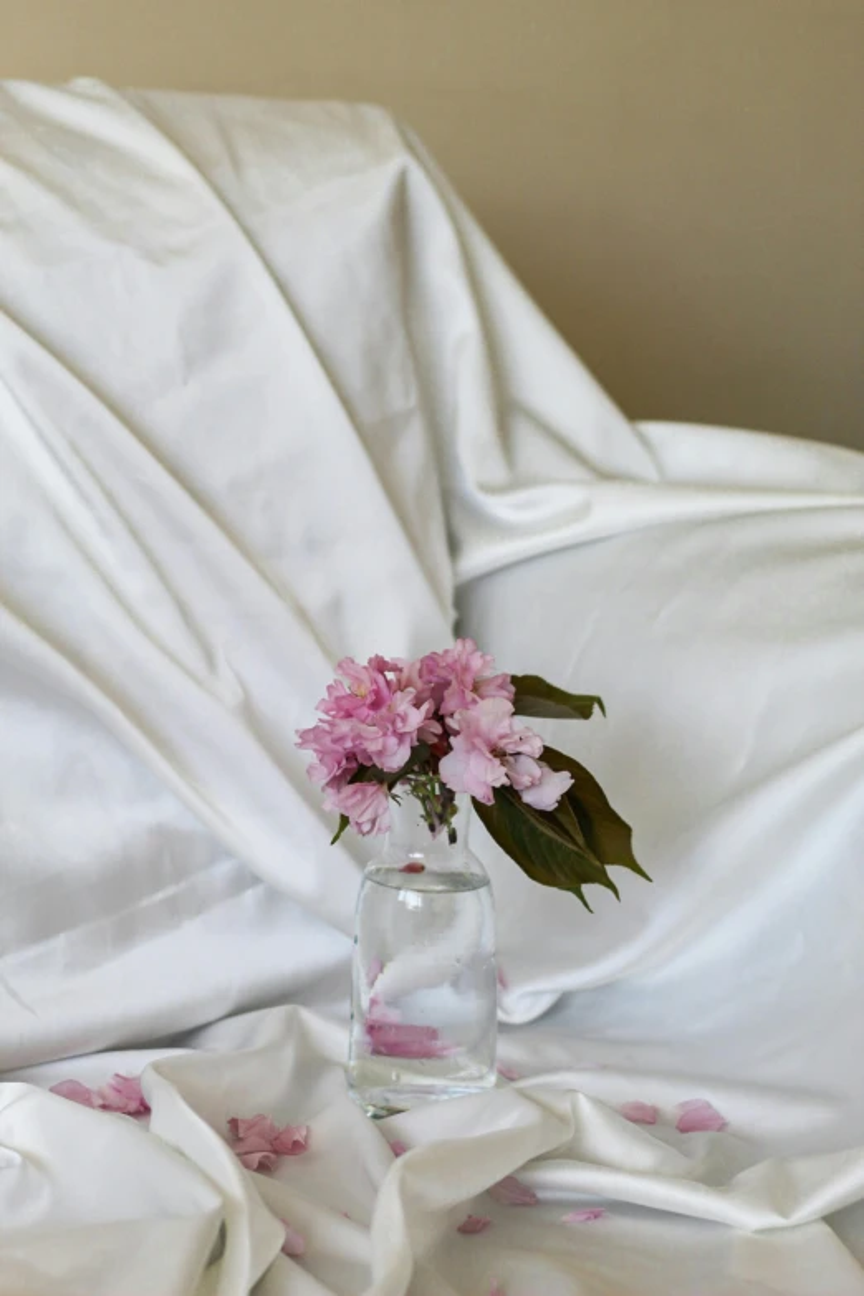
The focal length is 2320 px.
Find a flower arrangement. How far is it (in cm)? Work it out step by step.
Position in the image: (467, 755)
Edge pixels: (325, 699), (646, 874)
Size in pixels = sqrt((646 - 325)**2 + (874 - 699)**2) = 366 px
Physical size ~ 15.6 cm
Depth = focal length * physical size / size in pixels = 2320 * 15.6 / 366 = 98.9 cm
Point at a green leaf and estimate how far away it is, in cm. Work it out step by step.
Position in the image: (542, 846)
Edge pixels: (475, 801), (616, 894)
Size in pixels = sqrt((616 - 475)**2 + (894 - 801)**2) = 169 px
Physical size ~ 7.3 cm
Depth = focal length * physical size / size in pixels = 2320 * 7.3 / 169 = 100.2 cm
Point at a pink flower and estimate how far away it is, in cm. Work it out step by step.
Position in the image: (366, 722)
Edge pixels: (308, 770), (412, 689)
Size in pixels = sqrt((412 - 308)**2 + (770 - 689)**2) = 132 px
Physical size ~ 5.6 cm
Depth = focal length * physical size / size in pixels = 2320 * 5.6 / 132 = 98.4 cm
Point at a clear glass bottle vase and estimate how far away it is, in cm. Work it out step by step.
Position in the image: (424, 967)
Edge pixels: (411, 1106), (417, 801)
Size in pixels = sqrt((417 - 411)**2 + (1106 - 801)**2) = 305 px
Physical size ~ 13.5 cm
Depth = focal length * physical size / size in pixels = 2320 * 13.5 / 305 = 102.7 cm
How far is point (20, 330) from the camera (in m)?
1.13
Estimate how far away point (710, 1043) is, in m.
1.09
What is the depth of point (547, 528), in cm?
123.6
